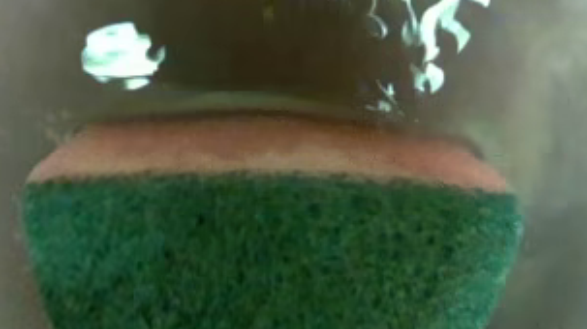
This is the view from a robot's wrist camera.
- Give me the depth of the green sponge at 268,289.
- Estimated at 70 mm.
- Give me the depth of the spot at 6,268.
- Estimated at 94 mm.
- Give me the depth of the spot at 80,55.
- Estimated at 86 mm.
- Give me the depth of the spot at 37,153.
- Estimated at 89 mm.
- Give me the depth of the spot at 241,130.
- Estimated at 79 mm.
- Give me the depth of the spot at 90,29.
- Estimated at 85 mm.
